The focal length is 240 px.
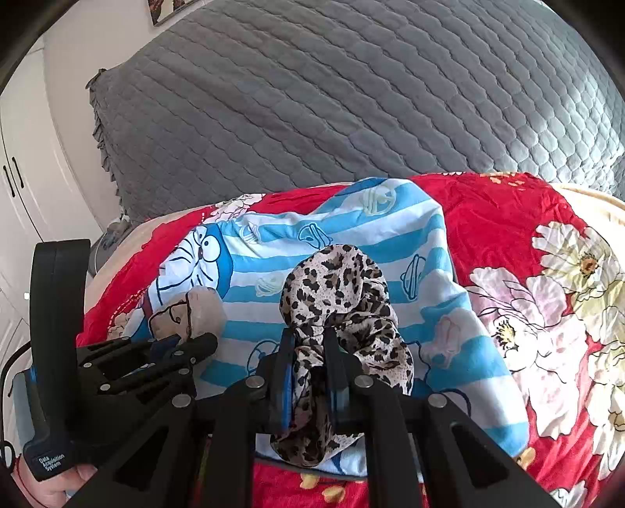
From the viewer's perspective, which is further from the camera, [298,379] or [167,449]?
[298,379]

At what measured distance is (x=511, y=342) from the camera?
12.4 cm

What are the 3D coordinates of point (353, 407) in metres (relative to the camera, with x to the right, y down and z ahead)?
(0.014, 0.043, 0.067)

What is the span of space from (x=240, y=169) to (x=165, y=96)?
0.972 ft

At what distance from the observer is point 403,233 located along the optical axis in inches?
8.18

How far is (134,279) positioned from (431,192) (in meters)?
0.48

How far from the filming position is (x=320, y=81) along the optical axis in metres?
0.34

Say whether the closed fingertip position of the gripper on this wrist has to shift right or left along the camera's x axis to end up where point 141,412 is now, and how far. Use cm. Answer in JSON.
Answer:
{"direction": "left", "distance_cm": 8.0}

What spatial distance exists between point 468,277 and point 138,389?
0.851 feet

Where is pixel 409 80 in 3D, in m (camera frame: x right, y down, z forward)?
(0.178, -0.349, 0.301)

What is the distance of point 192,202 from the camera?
0.54 metres

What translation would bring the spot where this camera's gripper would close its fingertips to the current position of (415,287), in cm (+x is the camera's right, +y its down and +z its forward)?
(8.6, -2.5, 5.6)

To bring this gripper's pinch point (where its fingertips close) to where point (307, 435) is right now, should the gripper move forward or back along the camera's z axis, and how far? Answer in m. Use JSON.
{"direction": "back", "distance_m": 0.048}

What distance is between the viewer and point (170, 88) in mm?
368

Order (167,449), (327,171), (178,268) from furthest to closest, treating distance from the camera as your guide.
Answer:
(327,171)
(178,268)
(167,449)

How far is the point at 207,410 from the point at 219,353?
0.484 feet

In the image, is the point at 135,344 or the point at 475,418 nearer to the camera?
the point at 475,418

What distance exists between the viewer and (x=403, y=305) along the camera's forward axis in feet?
0.61

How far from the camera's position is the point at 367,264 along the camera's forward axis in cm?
12.9

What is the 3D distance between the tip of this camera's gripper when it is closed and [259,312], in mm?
107

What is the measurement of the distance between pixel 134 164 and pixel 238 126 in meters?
0.36

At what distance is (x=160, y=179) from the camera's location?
0.52 metres

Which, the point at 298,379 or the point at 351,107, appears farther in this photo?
the point at 351,107

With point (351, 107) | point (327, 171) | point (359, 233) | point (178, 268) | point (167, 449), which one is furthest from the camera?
point (327, 171)

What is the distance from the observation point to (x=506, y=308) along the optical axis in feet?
0.47

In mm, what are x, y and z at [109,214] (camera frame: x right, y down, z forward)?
(-1176, -343, 1002)

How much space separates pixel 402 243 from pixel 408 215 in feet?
0.09
